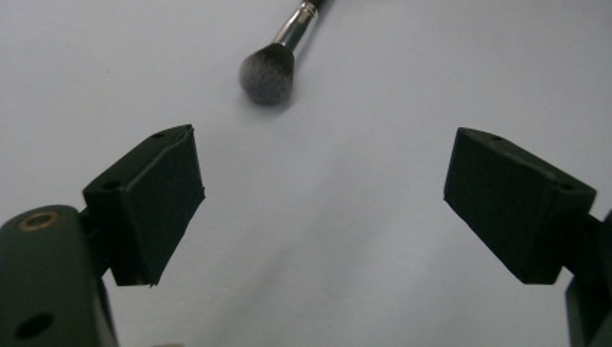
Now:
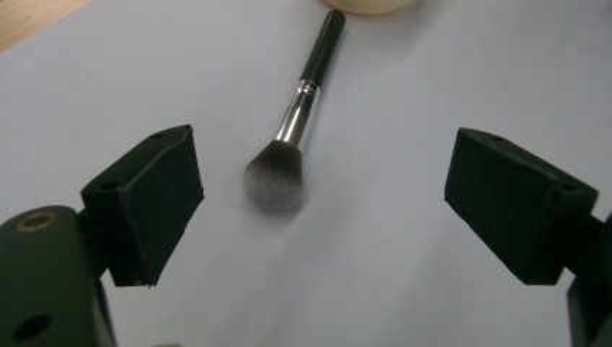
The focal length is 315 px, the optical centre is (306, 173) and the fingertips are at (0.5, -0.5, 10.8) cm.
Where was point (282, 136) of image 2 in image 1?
[279, 41]
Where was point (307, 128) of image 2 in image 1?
[301, 43]
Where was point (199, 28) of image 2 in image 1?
out of view
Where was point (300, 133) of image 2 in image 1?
[296, 44]
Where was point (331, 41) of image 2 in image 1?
out of view
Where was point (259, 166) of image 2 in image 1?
[254, 56]
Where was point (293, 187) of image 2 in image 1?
[283, 76]
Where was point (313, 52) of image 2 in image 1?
out of view
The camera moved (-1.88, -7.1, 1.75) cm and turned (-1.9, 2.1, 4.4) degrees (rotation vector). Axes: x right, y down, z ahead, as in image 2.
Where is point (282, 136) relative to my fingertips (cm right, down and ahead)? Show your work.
Match in image 1: (279, 41)
Lens distortion: small
With the camera's turn undone = (279, 41) rotated by (1.9, -2.1, -4.4) degrees = (256, 31)
Parallax in y = 31 - 136 = -105 px
Pixels from centre = 31 - 173 = -142 px
Depth = (focal length · move down - pixels from centre · move ahead) / parallax = (315 · (-7.1) - (-142) · 1.75) / (-105) = (-2236.5 - (-248.5)) / (-105) = -1988 / (-105) = 18.9 cm
Right of the camera = (x - centre x) · depth / focal length = (282 - 306) · 18.9 / 315 = -1.4 cm
Down from the camera = (y - centre y) · depth / focal length = (136 - 173) · 18.9 / 315 = -2.2 cm
From the fingertips = (right, down, depth) - fingertips = (-1.4, -2.2, 18.9) - (0.5, -0.5, 10.8) = (-1.9, -1.7, 8.1) cm
Between the fingers? no
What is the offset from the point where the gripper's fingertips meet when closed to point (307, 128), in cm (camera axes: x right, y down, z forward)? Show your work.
Match in image 1: (301, 43)
Lens distortion: small
With the camera's turn undone = (301, 43) rotated by (1.9, -2.1, -4.4) degrees = (279, 32)
Parallax in y = 32 - 128 = -96 px
Pixels from centre = 32 - 173 = -141 px
Depth = (focal length · move down - pixels from centre · move ahead) / parallax = (315 · (-7.1) - (-141) · 1.75) / (-96) = (-2236.5 - (-246.75)) / (-96) = -1989.75 / (-96) = 20.7 cm
Right of the camera = (x - centre x) · depth / focal length = (307 - 306) · 20.7 / 315 = 0.1 cm
Down from the camera = (y - centre y) · depth / focal length = (128 - 173) · 20.7 / 315 = -3.0 cm
From the fingertips = (right, down, depth) - fingertips = (0.1, -3.0, 20.7) - (0.5, -0.5, 10.8) = (-0.4, -2.5, 9.9) cm
Between the fingers? no
